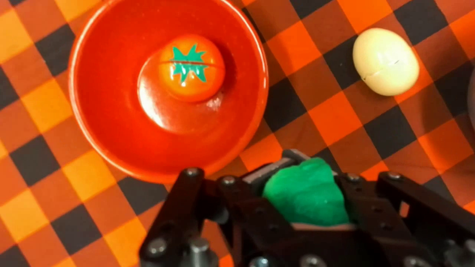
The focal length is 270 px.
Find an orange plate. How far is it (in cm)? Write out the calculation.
Pixel: (107, 122)
Edge pixels: (69, 91), (267, 91)
Size in pixels = 267 − 69 = 198 px
Physical size ≈ 16.3 cm
Depth = focal length × physical size / size in pixels = 270 × 16.3 / 198 = 22.2 cm
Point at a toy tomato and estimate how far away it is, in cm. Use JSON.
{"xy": [192, 83], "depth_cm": 23.0}
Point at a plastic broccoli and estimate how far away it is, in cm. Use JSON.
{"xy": [308, 195], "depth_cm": 10.8}
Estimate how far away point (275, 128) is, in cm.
27.1
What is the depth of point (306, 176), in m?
0.123
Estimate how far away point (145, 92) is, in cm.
27.1
